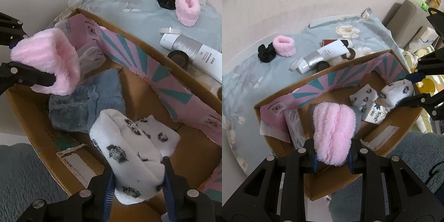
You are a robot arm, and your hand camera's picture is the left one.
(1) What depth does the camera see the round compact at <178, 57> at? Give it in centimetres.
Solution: That's 21.3 centimetres.
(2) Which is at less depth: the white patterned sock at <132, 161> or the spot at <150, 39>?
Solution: The nearer one is the white patterned sock at <132, 161>.
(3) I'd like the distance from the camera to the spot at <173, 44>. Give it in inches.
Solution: Maybe 9.0 inches.
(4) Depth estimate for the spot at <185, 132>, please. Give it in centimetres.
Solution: I'd say 20.7 centimetres.
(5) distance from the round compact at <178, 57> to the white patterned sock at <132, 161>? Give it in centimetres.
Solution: It comes to 18.5 centimetres.
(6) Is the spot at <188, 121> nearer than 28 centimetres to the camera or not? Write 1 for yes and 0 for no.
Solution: 1
